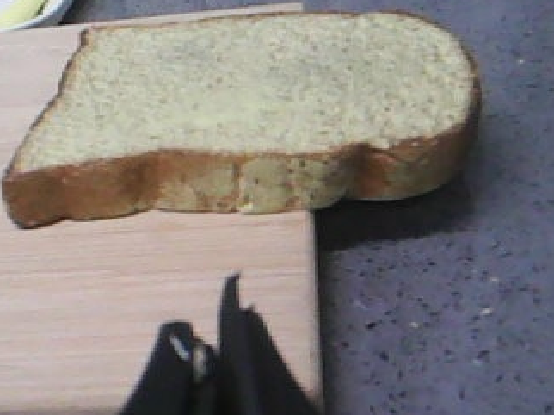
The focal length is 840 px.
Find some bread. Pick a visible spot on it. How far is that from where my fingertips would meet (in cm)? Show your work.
Where the fingertips would meet: pixel (214, 381), depth ≈ 11.7 cm
Bread: pixel (277, 111), depth ≈ 26.4 cm
Ahead = object depth - fingertip depth = 26.4 - 11.7 = 14.7 cm
Right of the fingertips ≈ 2.1 cm
Down from the fingertips ≈ -4.5 cm
Distance = √(ahead² + right² + down²) = √(14.7² + 2.1² + (-4.5)²) = 15.5 cm
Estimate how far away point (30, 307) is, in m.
0.221
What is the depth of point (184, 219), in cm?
24.9
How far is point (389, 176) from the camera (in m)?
0.240
